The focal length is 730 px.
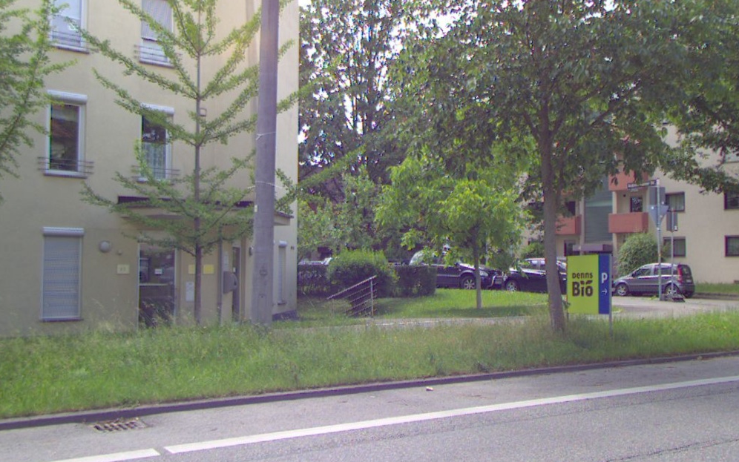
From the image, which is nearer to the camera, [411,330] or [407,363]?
[407,363]

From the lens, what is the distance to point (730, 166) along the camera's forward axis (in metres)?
44.5

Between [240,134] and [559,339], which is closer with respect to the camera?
[559,339]

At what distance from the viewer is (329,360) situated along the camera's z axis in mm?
9441

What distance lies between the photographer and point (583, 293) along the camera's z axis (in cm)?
1322

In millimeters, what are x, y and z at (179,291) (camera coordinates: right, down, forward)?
(-4892, 1484, 18564)

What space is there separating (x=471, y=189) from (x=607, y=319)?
567cm

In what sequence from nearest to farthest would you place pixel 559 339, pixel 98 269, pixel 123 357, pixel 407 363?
pixel 123 357 → pixel 407 363 → pixel 559 339 → pixel 98 269

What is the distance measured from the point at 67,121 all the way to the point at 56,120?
1.13 ft

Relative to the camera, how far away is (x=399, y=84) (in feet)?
41.4

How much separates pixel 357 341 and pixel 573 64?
460 cm

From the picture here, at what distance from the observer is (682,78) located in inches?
440

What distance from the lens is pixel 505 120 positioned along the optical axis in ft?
41.0

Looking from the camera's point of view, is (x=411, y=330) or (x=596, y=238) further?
(x=596, y=238)

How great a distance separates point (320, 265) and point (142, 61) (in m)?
14.5

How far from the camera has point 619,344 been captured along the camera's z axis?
11665 millimetres

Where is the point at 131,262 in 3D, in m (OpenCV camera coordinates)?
(-5.88, 0.77, 17.76)

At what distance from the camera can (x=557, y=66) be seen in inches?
407

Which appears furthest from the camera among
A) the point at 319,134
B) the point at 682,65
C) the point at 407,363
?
the point at 319,134

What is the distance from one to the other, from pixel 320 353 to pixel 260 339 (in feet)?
3.81

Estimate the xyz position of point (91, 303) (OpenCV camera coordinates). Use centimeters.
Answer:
(-664, 167, 1709)

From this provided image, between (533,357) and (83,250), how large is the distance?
1124 centimetres

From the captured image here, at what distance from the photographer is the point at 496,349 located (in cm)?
1073
